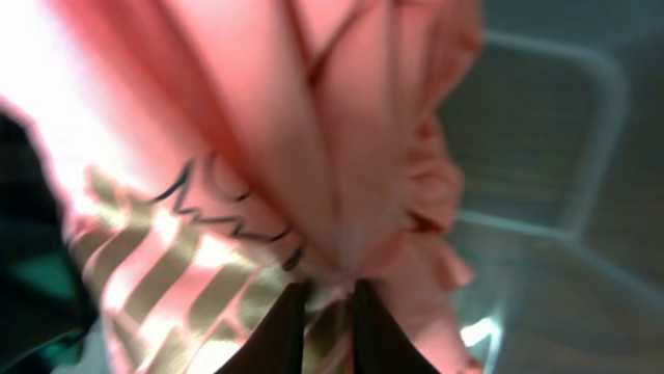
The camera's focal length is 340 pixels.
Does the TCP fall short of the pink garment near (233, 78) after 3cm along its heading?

Yep.

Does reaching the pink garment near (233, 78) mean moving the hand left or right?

Left.

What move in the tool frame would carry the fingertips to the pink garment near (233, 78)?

Left: 3.3cm, then up: 5.7cm, then forward: 4.9cm.

